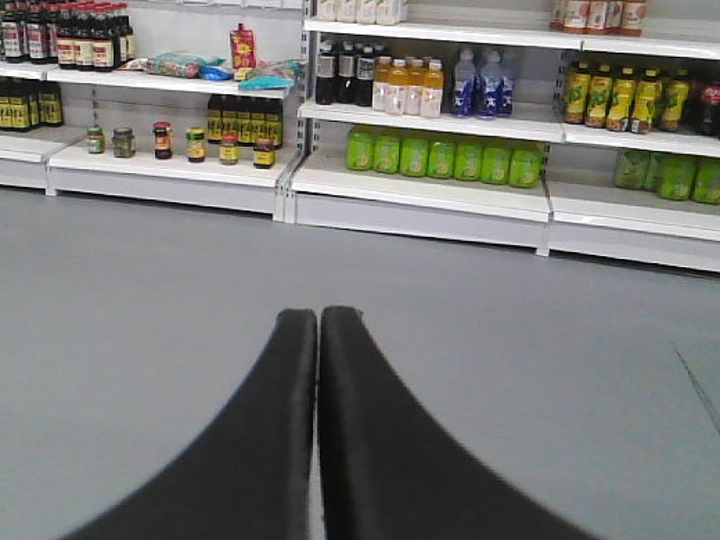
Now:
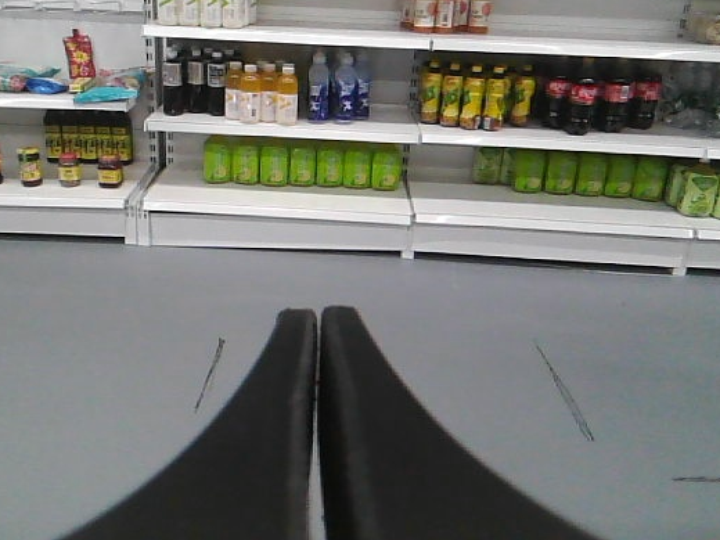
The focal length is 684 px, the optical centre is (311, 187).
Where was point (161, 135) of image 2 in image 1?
[308, 123]
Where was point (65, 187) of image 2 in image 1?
[224, 165]
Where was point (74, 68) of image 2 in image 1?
[237, 59]
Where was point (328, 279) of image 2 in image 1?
[461, 267]
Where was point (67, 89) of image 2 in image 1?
[232, 77]
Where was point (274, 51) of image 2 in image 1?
[422, 48]
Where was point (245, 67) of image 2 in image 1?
[394, 61]
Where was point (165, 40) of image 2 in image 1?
[319, 35]
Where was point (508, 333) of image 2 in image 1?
[645, 334]
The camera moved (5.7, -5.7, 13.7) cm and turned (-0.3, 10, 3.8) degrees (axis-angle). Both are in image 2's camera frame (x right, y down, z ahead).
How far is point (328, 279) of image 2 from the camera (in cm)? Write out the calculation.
In image 1: (461, 267)
Lens distortion: small
Without the rotation = (461, 267) rotated by (0.3, -10, -3.8) degrees = (344, 256)
Parallax in y = 256 - 279 = -23 px
Pixels from centre = 256 - 187 = 69 px
Depth = (focal length * move down - pixels from centre * move ahead) / parallax = (684 * (-5.7) - 69 * 13.7) / (-23) = (-3898.8 - 945.3) / (-23) = -4844.1 / (-23) = 210.6 cm
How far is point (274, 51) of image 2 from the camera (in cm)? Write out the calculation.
In image 1: (422, 48)
Lens distortion: small
Without the rotation = (422, 48) rotated by (0.3, -10, -3.8) degrees = (292, 43)
Parallax in x = 292 - 274 = 18 px
Pixels from centre = 292 - 311 = -19 px
Depth = (focal length * move right - pixels from centre * move ahead) / parallax = (684 * 5.7 - (-19) * 13.7) / 18 = (3898.8 - (-260.3)) / 18 = 4159.1 / 18 = 231.1 cm
